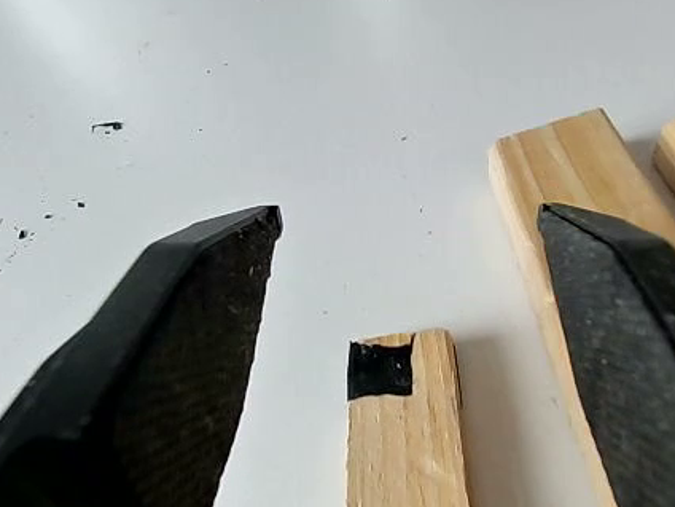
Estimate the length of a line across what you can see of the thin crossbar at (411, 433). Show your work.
True span ~ 2.6 cm
Edge pixels: (347, 433), (460, 433)
Apparent span = 460 - 347 = 113 px
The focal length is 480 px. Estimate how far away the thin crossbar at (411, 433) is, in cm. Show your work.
Distance = focal length * true span / apparent span = 480 * 2.6 / 113 = 11.0 cm
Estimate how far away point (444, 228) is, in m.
0.155
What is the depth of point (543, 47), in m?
0.215
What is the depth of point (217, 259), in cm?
7.4
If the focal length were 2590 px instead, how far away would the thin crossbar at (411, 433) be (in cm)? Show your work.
Distance = focal length * true span / apparent span = 2590 * 2.6 / 113 = 59.6 cm
